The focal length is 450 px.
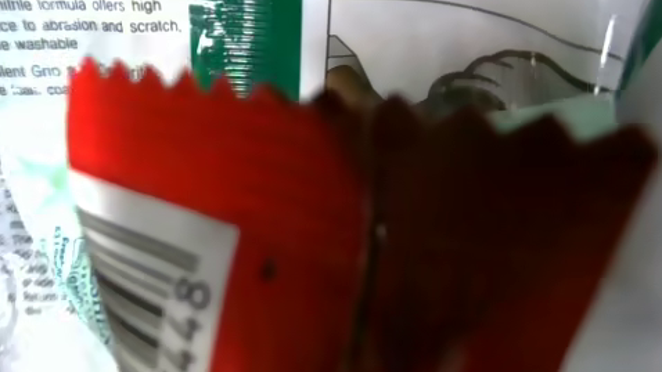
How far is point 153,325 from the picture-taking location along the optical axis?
5.9 cm

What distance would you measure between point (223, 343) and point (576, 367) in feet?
0.274

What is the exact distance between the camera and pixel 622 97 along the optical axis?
89mm

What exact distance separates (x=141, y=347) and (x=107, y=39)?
5.7 centimetres

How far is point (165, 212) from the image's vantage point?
0.190 ft

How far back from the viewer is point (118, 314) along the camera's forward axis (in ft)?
0.204

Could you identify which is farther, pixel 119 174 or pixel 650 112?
pixel 650 112

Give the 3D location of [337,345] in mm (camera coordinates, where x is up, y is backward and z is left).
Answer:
(-22, -62, -1)

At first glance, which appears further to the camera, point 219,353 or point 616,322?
point 616,322

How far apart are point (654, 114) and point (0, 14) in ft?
0.414

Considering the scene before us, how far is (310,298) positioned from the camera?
6.0cm

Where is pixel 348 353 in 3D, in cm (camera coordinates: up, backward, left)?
(-2.4, -6.3, -0.2)

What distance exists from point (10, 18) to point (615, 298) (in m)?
0.135

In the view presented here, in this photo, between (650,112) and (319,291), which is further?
(650,112)

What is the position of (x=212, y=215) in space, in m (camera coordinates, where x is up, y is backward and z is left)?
(-0.004, -0.058, 0.015)

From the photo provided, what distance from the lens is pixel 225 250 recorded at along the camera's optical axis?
5.8 centimetres

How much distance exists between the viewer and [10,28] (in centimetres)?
8.2

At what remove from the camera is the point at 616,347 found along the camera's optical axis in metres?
0.100

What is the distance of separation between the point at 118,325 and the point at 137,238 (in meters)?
0.015

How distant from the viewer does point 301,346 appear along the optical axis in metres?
0.060
